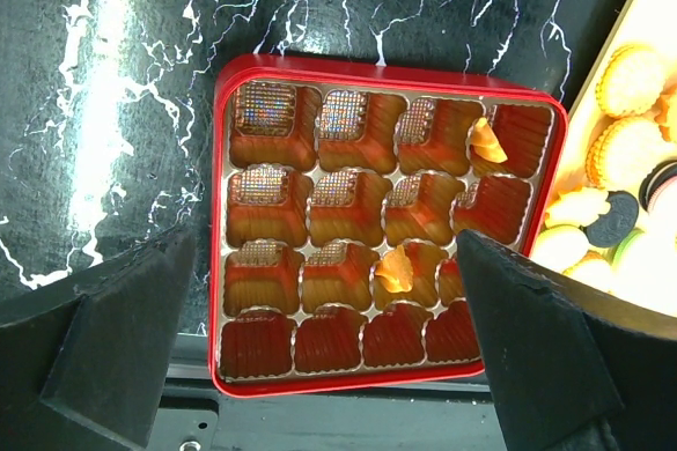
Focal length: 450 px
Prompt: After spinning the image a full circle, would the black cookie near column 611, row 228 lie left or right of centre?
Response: right

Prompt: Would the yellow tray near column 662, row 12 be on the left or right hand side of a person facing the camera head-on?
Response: left

